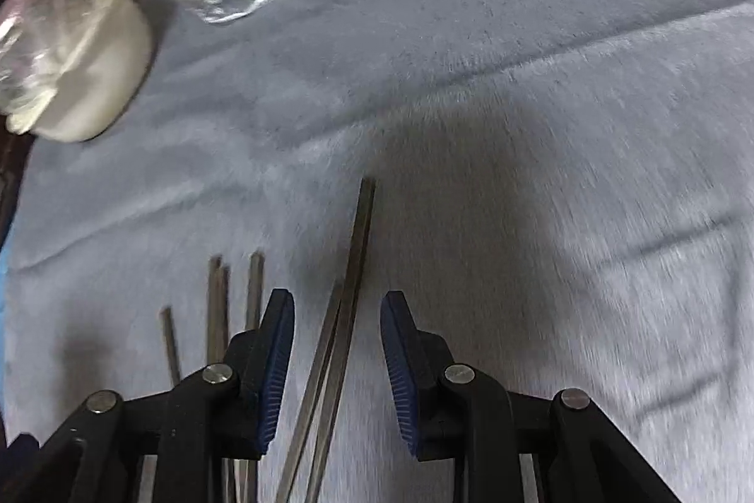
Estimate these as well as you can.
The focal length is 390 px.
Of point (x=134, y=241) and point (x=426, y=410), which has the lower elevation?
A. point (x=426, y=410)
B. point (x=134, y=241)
B.
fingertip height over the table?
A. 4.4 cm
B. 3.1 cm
A.
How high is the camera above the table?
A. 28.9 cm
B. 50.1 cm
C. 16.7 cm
C.
